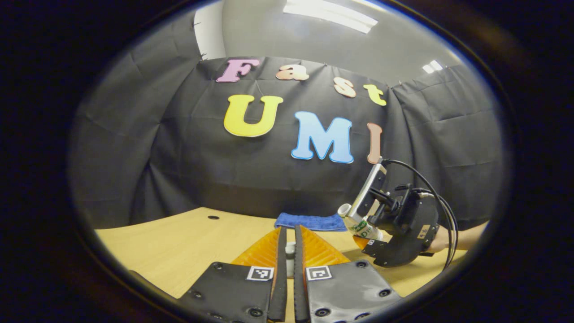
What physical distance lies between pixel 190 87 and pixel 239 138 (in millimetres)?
682

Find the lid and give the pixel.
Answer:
(290, 255)

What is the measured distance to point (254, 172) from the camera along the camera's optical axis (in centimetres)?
73.9

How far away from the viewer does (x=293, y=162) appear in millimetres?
765

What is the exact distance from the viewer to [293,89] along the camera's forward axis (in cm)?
85.3

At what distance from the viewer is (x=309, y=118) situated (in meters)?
0.816

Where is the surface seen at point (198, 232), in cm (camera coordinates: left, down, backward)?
(32.2, 28.1, -39.7)

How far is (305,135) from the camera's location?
2.599ft

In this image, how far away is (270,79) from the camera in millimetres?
853

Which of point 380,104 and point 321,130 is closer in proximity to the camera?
point 321,130

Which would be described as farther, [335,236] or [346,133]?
[346,133]

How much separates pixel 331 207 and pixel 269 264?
0.762 m

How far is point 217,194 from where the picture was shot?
2.389ft

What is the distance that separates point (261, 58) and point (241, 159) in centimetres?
101.6

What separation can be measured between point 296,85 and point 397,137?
0.920 meters

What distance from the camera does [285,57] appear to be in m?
0.961

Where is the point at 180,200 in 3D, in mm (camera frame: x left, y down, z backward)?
(642, 245, -670)

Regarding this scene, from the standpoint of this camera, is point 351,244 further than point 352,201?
No
